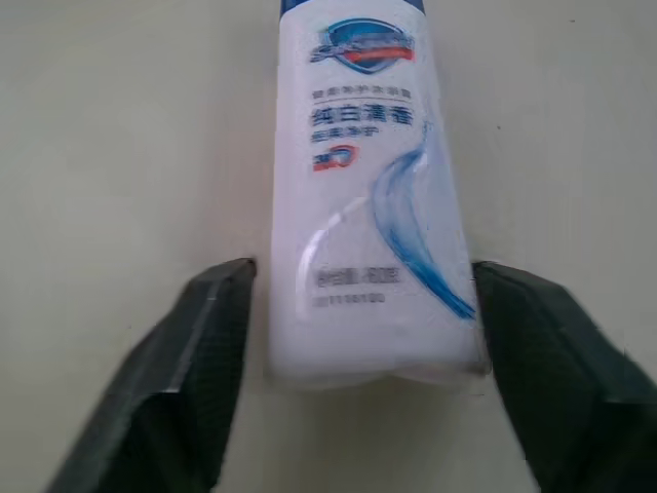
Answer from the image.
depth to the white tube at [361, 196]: 87 mm
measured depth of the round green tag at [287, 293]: round green tag not visible
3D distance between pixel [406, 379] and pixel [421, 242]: 30 mm
